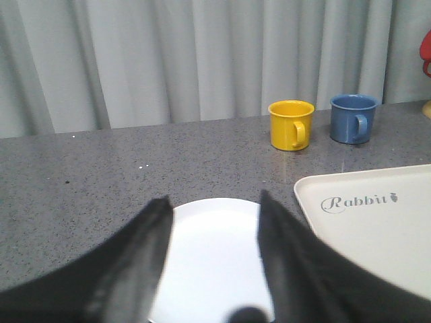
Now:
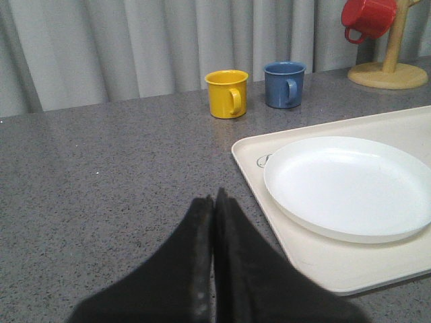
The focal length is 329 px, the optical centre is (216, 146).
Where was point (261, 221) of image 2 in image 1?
hidden
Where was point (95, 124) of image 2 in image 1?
[157, 146]
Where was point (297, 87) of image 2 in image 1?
[367, 123]
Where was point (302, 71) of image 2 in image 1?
[374, 107]
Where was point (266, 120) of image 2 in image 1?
[330, 156]
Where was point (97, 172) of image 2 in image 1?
hidden
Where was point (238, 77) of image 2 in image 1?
[303, 110]
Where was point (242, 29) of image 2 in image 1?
[309, 57]
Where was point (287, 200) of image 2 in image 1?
[356, 254]
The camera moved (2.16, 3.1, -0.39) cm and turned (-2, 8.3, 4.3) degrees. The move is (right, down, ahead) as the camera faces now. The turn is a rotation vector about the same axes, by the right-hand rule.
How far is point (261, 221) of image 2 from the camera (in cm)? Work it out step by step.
Same point in image 1: hidden, so can't triangulate
Depth: about 35.6 cm
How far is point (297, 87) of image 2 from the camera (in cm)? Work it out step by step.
Same point in image 1: (367, 123)
Lens distortion: small
Corrected for the turn = (367, 123) rotated by (2, -8.3, -4.3) degrees = (311, 104)
Parallax in y = 104 - 87 = 17 px
Pixels from centre = 104 - 146 = -42 px
Depth = (focal length * move down - pixels from centre * move ahead) / parallax = (329 * 3.1 - (-42) * (-0.39)) / 17 = (1019.9 - 16.38) / 17 = 1003.52 / 17 = 59.0 cm
